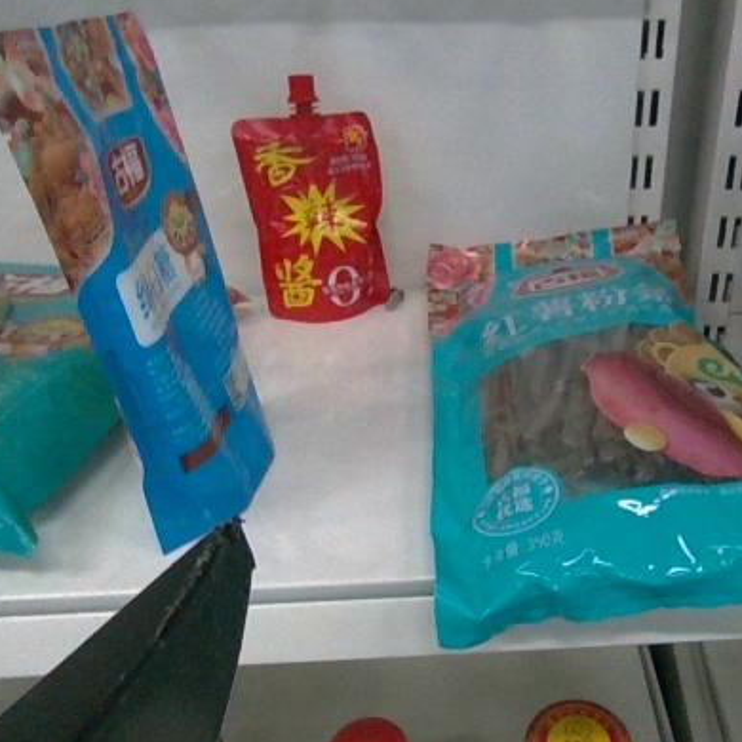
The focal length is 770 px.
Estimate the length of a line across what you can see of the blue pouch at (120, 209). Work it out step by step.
Real size ≈ 22.4 cm
Opposite edges: (48, 27), (241, 511)
Apparent size = √((241 − 48)² + (511 − 27)²) = 521 px
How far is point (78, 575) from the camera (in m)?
0.35
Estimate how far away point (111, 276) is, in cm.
29.8
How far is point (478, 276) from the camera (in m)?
0.60
